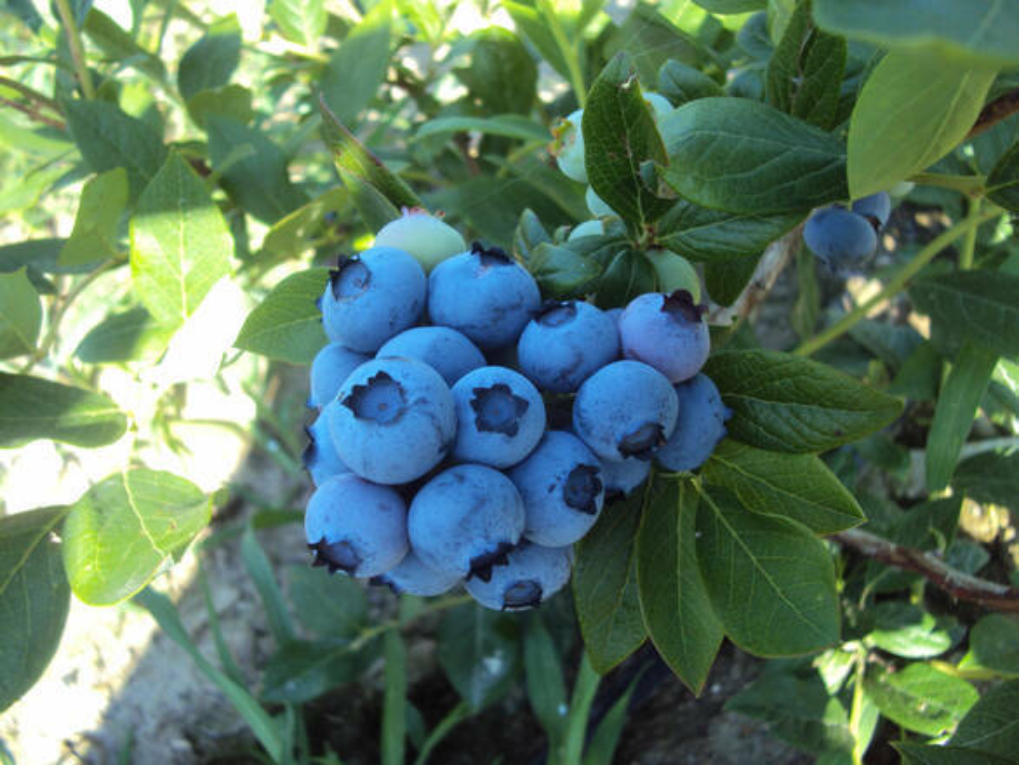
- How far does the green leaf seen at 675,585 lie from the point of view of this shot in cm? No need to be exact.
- 15 cm from the camera.
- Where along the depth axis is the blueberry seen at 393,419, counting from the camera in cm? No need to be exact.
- I'd estimate 12 cm.
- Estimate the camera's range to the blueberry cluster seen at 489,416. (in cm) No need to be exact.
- Somewhere near 12 cm.
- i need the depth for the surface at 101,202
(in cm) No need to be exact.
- I'd say 19 cm.
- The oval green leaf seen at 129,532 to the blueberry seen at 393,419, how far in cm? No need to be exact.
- approx 7 cm
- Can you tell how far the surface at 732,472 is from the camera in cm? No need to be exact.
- 15 cm.
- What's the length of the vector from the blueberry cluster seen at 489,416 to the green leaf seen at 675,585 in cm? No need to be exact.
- It comes to 4 cm.
